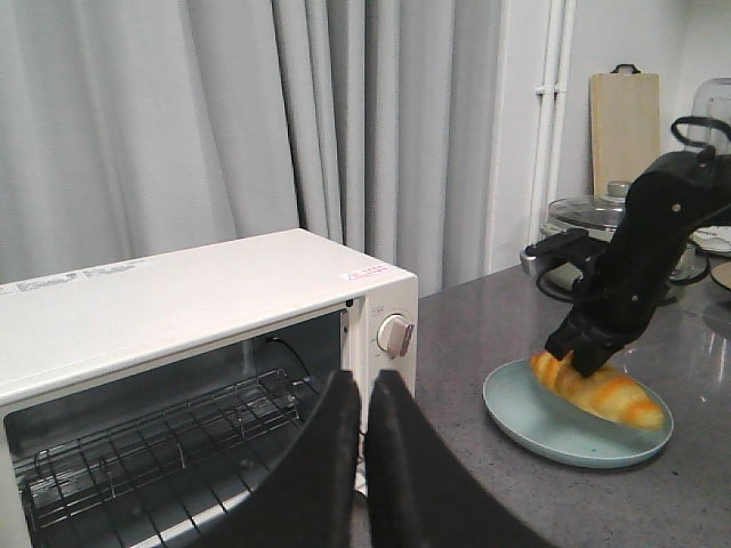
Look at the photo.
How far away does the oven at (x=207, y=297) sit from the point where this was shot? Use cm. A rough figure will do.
approx. 46cm

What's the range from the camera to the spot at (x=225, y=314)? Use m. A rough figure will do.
approx. 0.43m

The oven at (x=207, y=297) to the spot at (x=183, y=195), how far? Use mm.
approx. 254mm

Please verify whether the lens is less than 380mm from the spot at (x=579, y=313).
no

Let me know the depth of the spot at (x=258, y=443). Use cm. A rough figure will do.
approx. 55cm

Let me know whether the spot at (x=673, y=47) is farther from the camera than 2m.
no

